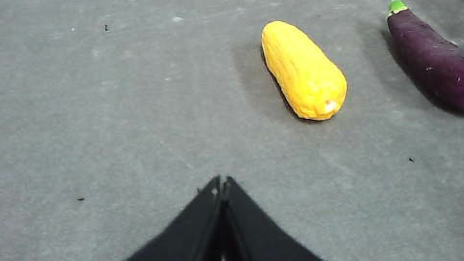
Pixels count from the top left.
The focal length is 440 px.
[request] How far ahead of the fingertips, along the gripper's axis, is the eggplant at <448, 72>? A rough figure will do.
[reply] 21 centimeters
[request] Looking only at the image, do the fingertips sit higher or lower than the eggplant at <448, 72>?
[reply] lower
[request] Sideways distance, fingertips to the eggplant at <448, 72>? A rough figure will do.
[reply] 17 centimeters right
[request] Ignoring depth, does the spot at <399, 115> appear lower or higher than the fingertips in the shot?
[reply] higher
